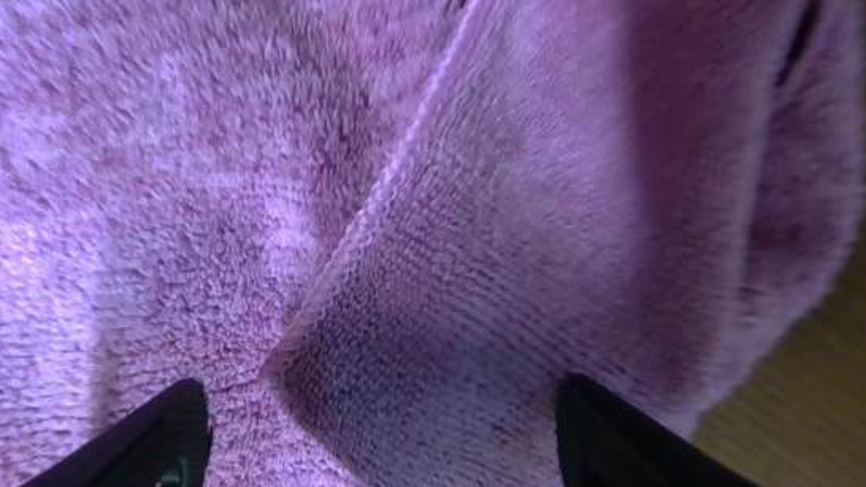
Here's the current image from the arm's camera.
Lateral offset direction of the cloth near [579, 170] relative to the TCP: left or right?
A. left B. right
B.
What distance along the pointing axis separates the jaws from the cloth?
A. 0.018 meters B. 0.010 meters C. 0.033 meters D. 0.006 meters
C.
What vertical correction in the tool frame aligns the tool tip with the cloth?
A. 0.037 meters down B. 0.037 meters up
B.
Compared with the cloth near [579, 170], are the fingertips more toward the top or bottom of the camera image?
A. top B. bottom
B.
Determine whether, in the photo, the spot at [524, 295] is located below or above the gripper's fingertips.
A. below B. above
B.
